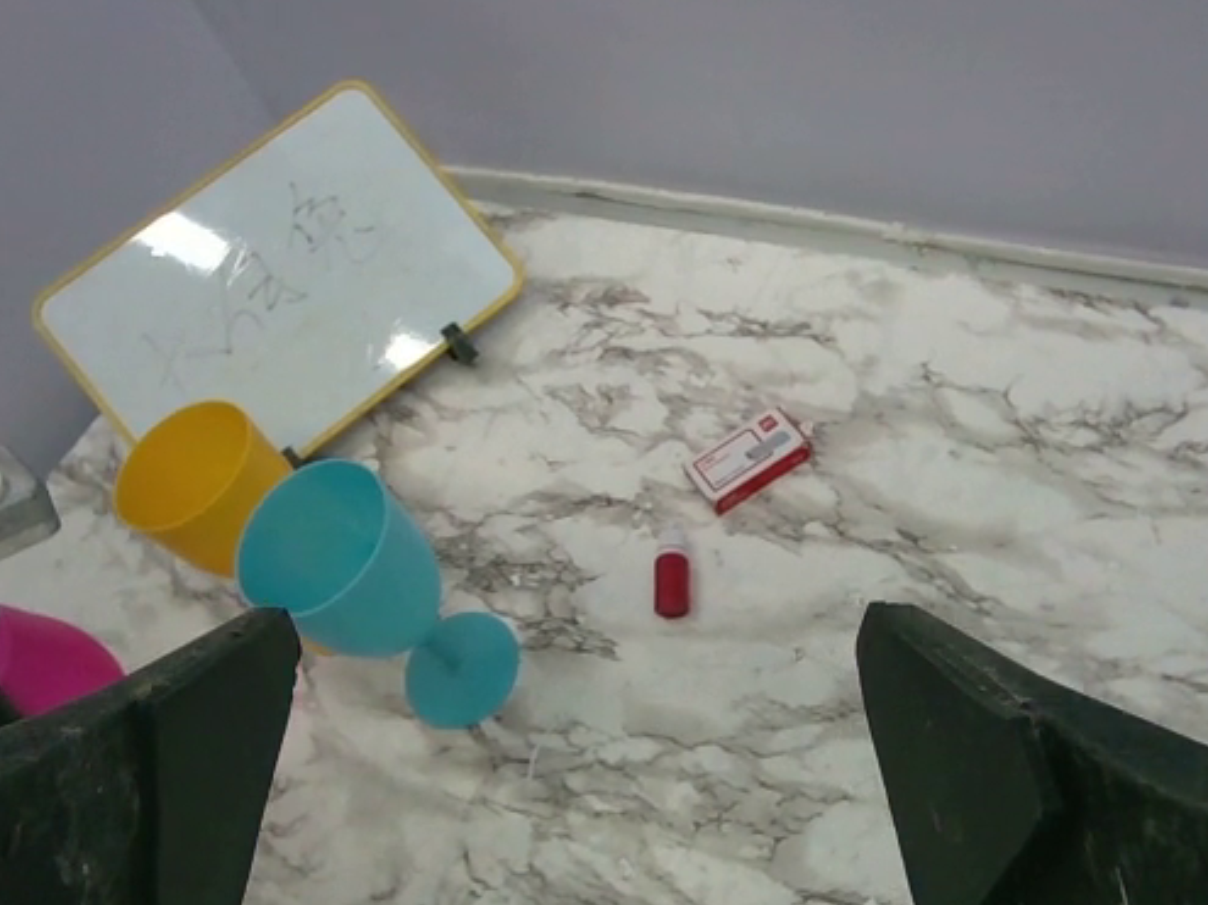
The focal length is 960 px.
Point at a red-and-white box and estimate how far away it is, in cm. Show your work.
Position in the image: (769, 445)
Edge pixels: (702, 491), (799, 426)
Size in pixels = √((799 − 702)² + (491 − 426)²) = 117 px
Real size ≈ 7.1 cm
Depth = focal length × real size ÷ size in pixels = 960 × 7.1 ÷ 117 = 58.3 cm
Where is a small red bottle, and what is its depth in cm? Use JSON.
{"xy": [672, 567], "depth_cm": 55.6}
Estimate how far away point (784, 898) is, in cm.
46.0
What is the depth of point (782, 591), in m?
0.545
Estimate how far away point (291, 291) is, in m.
0.693
